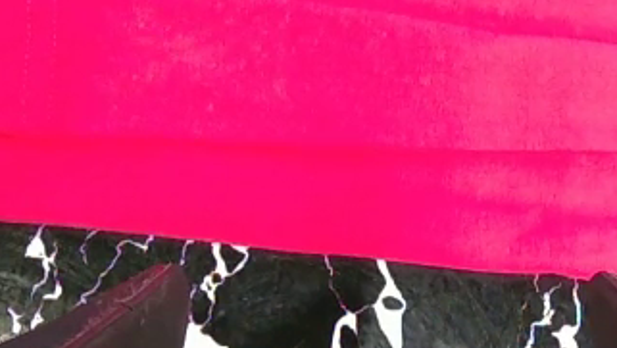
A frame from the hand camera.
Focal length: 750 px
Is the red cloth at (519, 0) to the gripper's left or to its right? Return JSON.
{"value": "right"}

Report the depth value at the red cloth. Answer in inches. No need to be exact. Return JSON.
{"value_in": 11}

